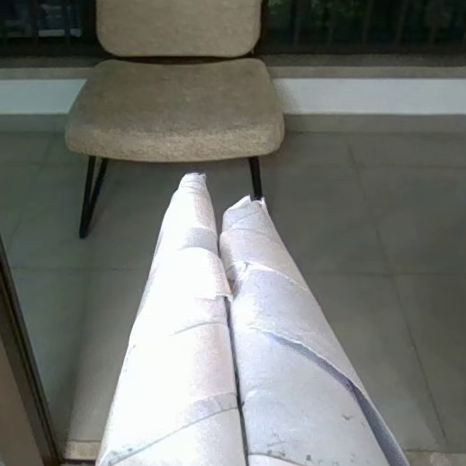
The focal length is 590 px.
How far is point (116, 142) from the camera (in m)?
1.689
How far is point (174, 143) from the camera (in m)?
1.678
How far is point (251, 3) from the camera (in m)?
1.923
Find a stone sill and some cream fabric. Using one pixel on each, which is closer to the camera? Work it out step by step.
Stone sill: at (375, 66), depth ≈ 221.9 cm
Cream fabric: at (155, 112), depth ≈ 176.8 cm
Depths: 176.8 < 221.9
Closer: cream fabric
